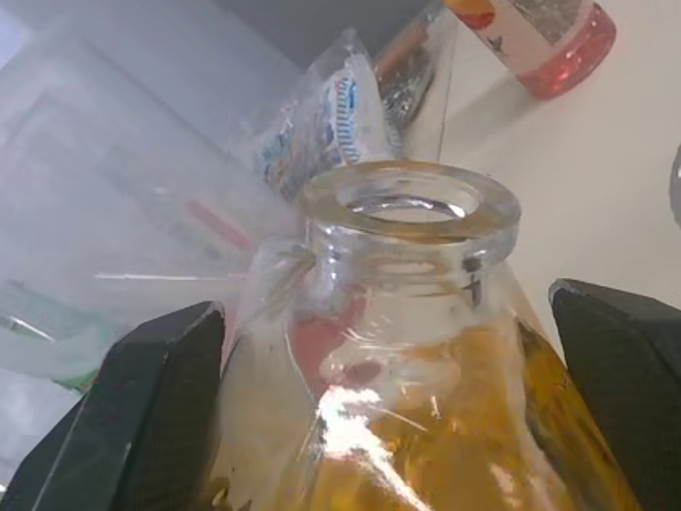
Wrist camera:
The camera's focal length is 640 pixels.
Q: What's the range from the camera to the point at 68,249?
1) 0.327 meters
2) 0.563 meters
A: 1)
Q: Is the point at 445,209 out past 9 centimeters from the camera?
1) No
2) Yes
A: 2)
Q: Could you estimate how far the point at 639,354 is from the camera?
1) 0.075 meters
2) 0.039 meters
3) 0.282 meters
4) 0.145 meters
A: 1)
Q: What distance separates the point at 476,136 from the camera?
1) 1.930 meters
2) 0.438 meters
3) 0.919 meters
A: 2)
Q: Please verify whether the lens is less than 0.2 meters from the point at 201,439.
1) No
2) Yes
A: 2)
